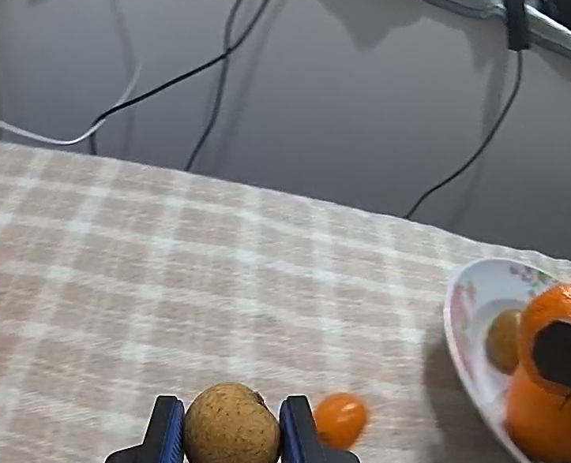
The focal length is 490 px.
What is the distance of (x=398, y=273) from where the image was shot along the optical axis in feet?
1.034

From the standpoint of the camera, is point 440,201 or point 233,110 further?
point 440,201

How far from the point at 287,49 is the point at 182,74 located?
0.105 metres

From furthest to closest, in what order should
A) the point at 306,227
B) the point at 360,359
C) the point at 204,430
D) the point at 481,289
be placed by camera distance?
1. the point at 306,227
2. the point at 481,289
3. the point at 360,359
4. the point at 204,430

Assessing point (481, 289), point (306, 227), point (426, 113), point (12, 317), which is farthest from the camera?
point (426, 113)

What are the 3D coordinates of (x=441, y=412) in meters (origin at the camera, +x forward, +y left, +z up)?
(0.232, -0.083, -0.091)

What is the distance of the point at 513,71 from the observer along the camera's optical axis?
0.457 m

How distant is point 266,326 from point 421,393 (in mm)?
90

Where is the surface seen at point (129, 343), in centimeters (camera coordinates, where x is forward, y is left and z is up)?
(21.0, 7.1, -5.1)

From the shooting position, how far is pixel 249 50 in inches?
17.39

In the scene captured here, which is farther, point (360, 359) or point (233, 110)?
point (233, 110)

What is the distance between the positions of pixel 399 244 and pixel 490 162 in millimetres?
256

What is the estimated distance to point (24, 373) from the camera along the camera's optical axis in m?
0.178

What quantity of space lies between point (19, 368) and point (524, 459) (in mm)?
225

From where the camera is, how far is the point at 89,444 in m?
0.165

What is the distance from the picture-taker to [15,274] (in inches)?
8.61

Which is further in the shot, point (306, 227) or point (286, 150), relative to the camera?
point (286, 150)

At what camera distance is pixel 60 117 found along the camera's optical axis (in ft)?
1.517

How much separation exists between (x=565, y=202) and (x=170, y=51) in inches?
19.89

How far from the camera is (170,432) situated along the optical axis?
0.099 metres

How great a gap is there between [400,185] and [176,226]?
12.85 inches

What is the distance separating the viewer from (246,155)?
1.676ft

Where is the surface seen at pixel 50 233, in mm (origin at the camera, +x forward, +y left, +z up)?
(249, 130, 1)
